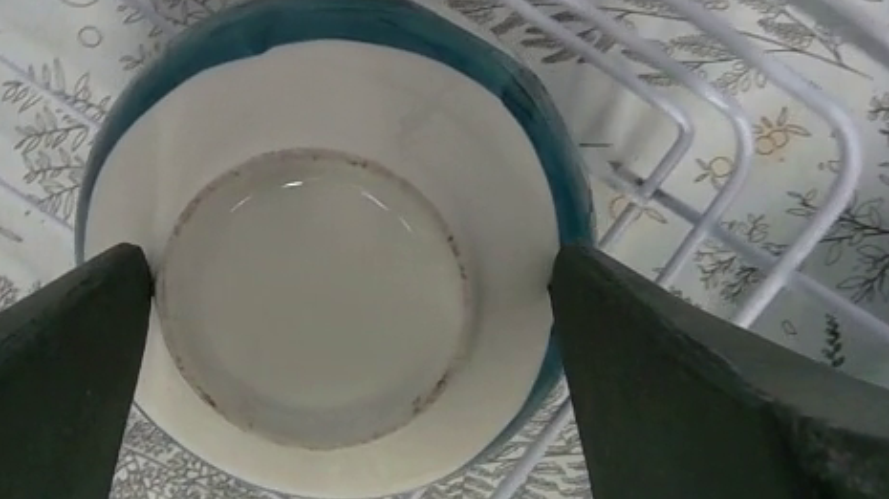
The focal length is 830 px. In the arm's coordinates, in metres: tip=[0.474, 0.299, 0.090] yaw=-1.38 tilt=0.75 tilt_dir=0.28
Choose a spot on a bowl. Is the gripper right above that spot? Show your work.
Bowl: at (337, 174)
Spot straight below the gripper: (349, 262)
Gap right in the image: about -0.001 m
Gap up in the image: about 0.018 m
Image right, in the arm's axes = (cos(yaw), sin(yaw)) = (cos(-1.38), sin(-1.38)) = (0.190, -0.982)
Image up, in the arm's axes = (-sin(yaw), cos(yaw)) = (0.982, 0.190)
Move = gap right * image right + gap up * image up = -0.001 * (0.190, -0.982) + 0.018 * (0.982, 0.190) = (0.017, 0.004) m
Target = tip + move = (0.474, 0.299) + (0.017, 0.004) = (0.491, 0.303) m
Distance to move = sqrt(0.017^2 + 0.004^2) = 0.017 m
Lined up (within 0.02 m)? 0.017 < 0.02, so yes
